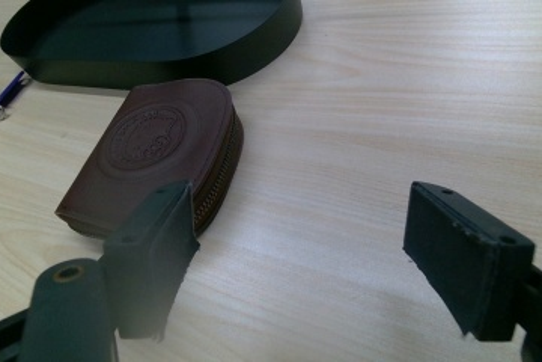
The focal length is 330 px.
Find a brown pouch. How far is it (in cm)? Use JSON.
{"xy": [172, 138], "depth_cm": 18.0}
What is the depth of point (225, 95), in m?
0.191
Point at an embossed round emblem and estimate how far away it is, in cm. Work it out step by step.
Position in the image: (148, 133)
Endpoints: (108, 156), (182, 118)
Apparent size = √((182 - 108)² + (156 - 118)²) = 83 px
Physical size ≈ 4.6 cm
Distance = focal length · physical size / apparent size = 330 · 4.6 / 83 = 18.3 cm
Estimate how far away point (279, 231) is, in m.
0.166
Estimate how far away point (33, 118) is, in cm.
27.3
